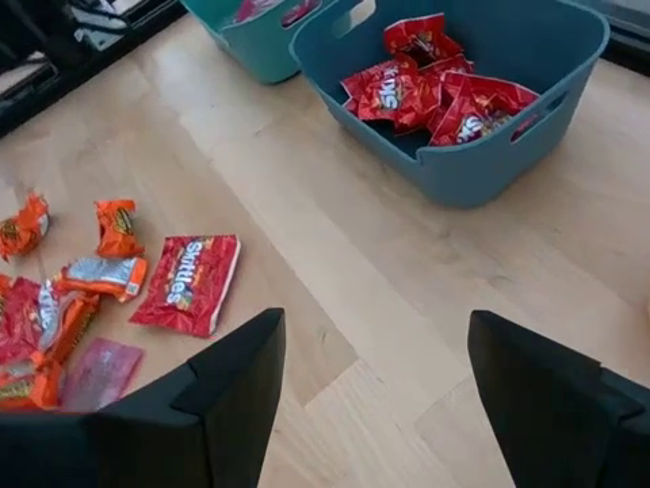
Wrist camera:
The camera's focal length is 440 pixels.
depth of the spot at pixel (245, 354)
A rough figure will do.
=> It's about 0.08 m away.
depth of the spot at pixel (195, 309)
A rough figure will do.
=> It's about 0.33 m away.
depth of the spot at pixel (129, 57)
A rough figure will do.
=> It's about 0.61 m away.
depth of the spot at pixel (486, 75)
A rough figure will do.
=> It's about 0.37 m away.
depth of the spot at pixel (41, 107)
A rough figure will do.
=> It's about 0.60 m away.
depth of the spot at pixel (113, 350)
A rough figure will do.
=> It's about 0.34 m away.
